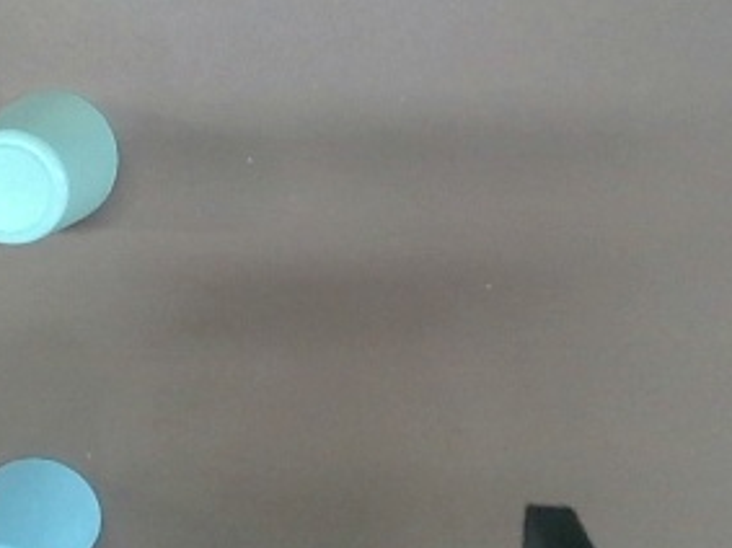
Operator: How far back from pixel (112, 63) is pixel (536, 461) along the optical axis?
Robot: approx. 8.2 cm
Operator: Work out how far pixel (583, 3) is from the camera's viewpoint.
Robot: approx. 53.8 cm
Operator: Pixel (603, 52): less than 100 cm from camera?
Robot: yes
Operator: farther from camera: pixel (6, 27) than pixel (500, 541)?
Robot: no
Operator: In this picture, how far from the camera is pixel (487, 487)?
Robot: approx. 61.7 cm
Operator: Give an estimate of the distance between pixel (487, 487) and pixel (6, 27).
Robot: approx. 38.4 cm
